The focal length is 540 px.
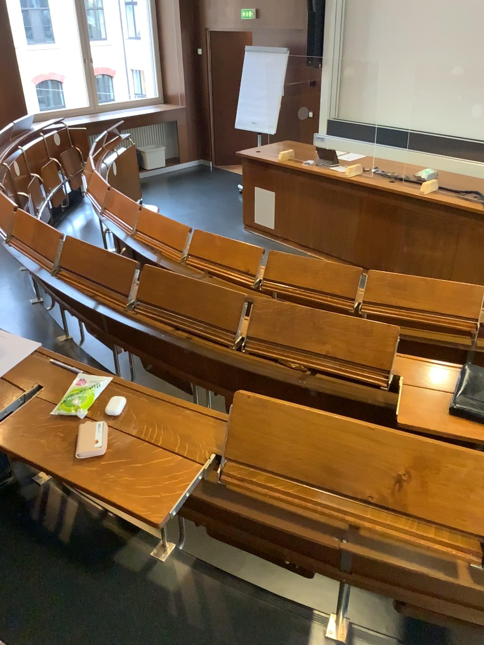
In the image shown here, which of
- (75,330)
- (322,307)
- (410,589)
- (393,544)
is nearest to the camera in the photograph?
(393,544)

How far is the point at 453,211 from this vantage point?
179 inches

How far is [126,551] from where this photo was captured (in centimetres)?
193

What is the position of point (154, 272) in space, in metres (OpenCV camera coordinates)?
(-0.39, -0.19, 2.40)

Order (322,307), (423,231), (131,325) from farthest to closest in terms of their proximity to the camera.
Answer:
(423,231)
(322,307)
(131,325)

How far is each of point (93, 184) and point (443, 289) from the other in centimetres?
290

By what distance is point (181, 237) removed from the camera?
3.33 meters

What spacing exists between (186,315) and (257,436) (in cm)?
110

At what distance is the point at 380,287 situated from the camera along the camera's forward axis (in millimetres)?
2656

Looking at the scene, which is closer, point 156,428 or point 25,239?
point 156,428

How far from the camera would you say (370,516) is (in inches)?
44.4

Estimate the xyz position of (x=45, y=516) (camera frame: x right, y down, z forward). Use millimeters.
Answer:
(-757, 778, 2080)

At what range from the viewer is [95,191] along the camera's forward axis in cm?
422

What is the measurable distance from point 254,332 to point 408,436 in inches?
40.3

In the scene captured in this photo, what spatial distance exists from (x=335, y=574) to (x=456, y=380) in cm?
76

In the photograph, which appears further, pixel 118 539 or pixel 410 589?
pixel 118 539

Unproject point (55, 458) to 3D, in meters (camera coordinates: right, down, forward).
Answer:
(-0.45, 0.35, 1.30)

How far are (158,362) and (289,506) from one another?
5.57ft

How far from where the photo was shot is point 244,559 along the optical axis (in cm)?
214

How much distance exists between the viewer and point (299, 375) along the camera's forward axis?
2.11 metres

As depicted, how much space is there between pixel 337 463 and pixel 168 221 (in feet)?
8.30

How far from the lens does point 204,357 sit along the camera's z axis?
242 centimetres

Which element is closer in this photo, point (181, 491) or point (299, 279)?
point (181, 491)
